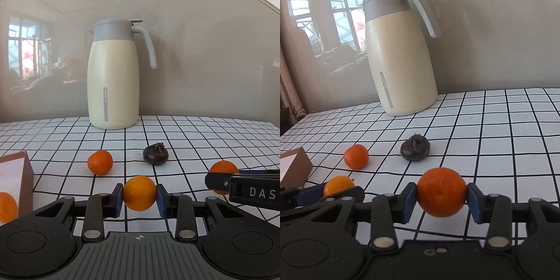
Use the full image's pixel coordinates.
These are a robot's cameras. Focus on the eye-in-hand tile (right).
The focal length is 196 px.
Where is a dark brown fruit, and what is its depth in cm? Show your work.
Pixel: (415, 148)
Opposite edges: (403, 158), (427, 140)
Size in the image = sqrt((427 - 403)**2 + (158 - 140)**2) = 30 px
True size ~ 4.3 cm
Depth = focal length * true size / size in the image = 196 * 4.3 / 30 = 28.1 cm
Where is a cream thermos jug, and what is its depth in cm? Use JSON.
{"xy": [400, 52], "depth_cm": 34.5}
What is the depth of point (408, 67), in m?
0.36
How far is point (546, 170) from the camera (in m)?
0.21
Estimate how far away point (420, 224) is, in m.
0.19
